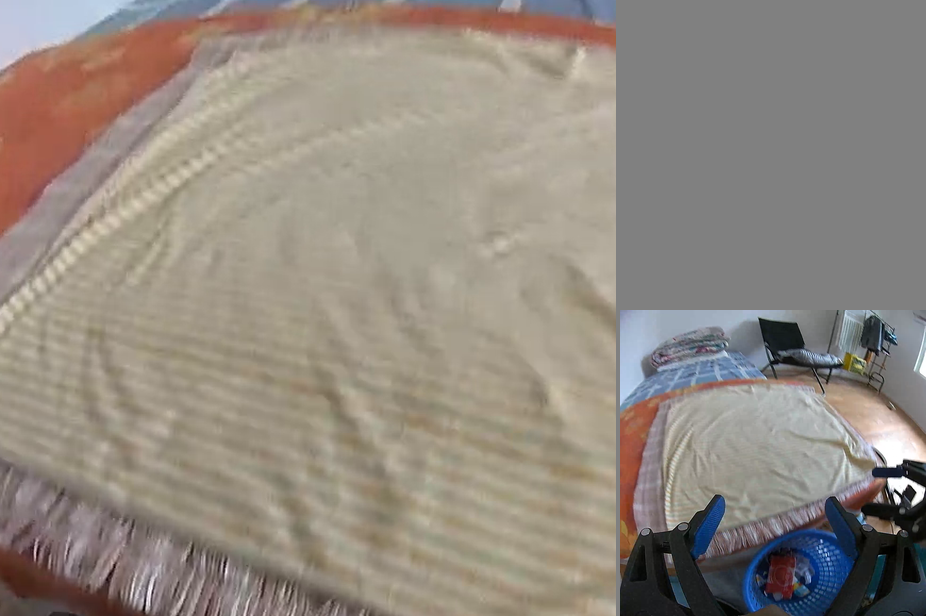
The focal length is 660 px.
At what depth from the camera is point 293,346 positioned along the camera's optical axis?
1.005 feet

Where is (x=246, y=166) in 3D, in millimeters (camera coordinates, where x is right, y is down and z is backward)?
(-41, -96, -435)

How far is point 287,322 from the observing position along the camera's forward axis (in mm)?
320

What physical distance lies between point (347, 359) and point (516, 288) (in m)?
0.092

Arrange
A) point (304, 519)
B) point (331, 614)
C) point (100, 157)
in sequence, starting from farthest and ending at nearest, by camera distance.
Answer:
point (100, 157), point (304, 519), point (331, 614)

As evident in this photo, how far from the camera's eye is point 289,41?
0.593 meters

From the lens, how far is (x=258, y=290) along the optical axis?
343mm

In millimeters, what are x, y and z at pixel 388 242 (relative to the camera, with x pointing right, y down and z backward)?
(43, -36, -352)

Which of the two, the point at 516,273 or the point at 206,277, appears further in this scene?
the point at 206,277

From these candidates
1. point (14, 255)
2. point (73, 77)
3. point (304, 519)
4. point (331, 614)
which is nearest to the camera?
point (331, 614)

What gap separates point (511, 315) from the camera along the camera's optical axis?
297mm

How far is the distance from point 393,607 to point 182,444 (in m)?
0.121

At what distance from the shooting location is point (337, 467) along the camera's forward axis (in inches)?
10.13

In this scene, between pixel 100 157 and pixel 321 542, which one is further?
pixel 100 157

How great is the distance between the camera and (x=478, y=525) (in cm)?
22.7

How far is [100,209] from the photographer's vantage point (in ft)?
1.445

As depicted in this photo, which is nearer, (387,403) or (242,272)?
(387,403)

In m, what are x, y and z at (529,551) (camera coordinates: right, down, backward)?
(0.081, 0.086, -0.216)

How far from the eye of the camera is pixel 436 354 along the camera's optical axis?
0.938 ft

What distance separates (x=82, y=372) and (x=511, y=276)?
225 millimetres

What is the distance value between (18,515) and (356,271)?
8.14 inches

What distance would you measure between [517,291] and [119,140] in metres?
0.370

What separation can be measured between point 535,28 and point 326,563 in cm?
57.0
